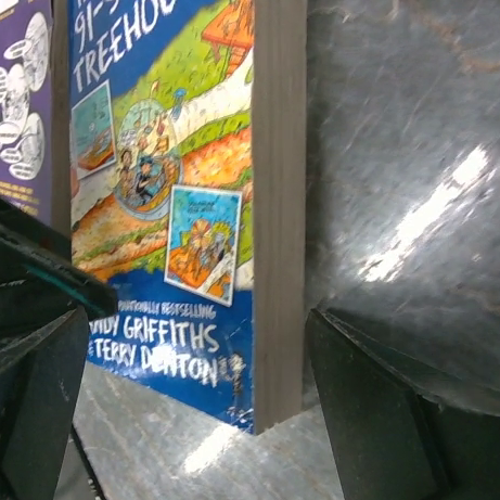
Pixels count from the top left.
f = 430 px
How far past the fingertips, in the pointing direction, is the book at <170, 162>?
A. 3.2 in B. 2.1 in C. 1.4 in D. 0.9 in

B.

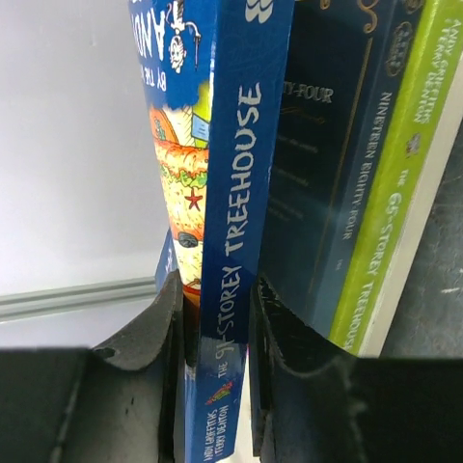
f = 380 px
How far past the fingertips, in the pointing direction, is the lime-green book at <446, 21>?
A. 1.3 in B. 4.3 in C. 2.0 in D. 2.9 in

D.

